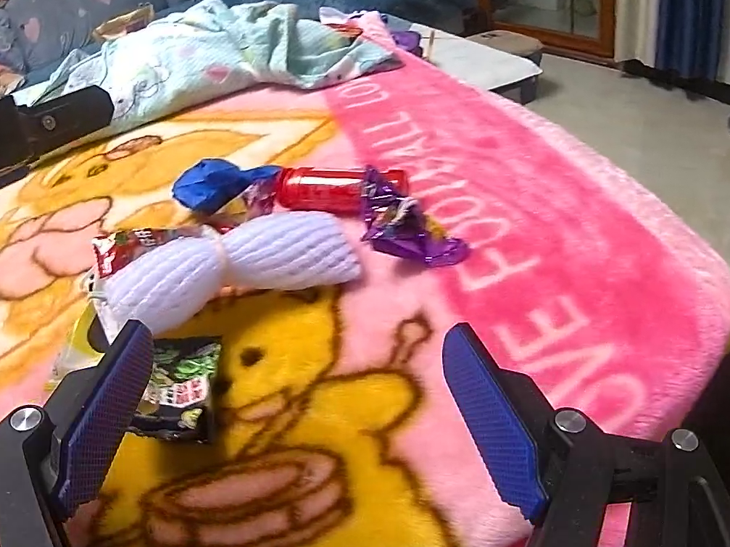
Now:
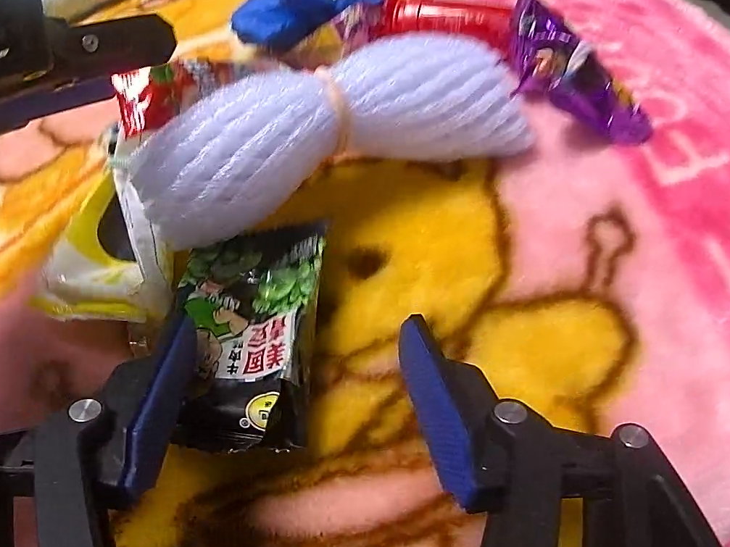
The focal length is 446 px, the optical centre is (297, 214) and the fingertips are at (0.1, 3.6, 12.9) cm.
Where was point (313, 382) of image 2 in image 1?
[218, 423]
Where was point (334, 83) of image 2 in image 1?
[222, 243]
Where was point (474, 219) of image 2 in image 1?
[320, 327]
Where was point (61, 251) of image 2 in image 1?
[64, 351]
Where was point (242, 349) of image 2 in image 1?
[173, 392]
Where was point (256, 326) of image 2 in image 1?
[179, 383]
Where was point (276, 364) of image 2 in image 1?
[197, 398]
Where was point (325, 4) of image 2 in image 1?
[238, 178]
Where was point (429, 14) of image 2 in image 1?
[307, 183]
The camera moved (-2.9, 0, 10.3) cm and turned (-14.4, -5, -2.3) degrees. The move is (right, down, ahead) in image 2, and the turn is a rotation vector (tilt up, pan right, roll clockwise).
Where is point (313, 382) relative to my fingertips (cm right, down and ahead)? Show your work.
Match in image 1: (218, 423)
Lens distortion: too large to triangulate
Depth ≈ 12.5 cm
Right of the camera ≈ 0.5 cm
Down from the camera ≈ 5.0 cm
Offset = (right, down, depth) - fingertips = (0.5, 5.0, 12.5) - (0.1, 3.6, 12.9) = (0.4, 1.4, -0.4) cm
If I closed now, would that point be between the fingertips? maybe
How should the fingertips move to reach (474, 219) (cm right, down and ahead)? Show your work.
Match in image 1: (320, 327)
Lens distortion: too large to triangulate
Depth ≈ 14.8 cm
Right of the camera ≈ 6.2 cm
Down from the camera ≈ 0.2 cm
Offset = (right, down, depth) - fingertips = (6.2, 0.2, 14.8) - (0.1, 3.6, 12.9) = (6.1, -3.4, 1.9) cm
If I closed now, would that point be between the fingertips? no
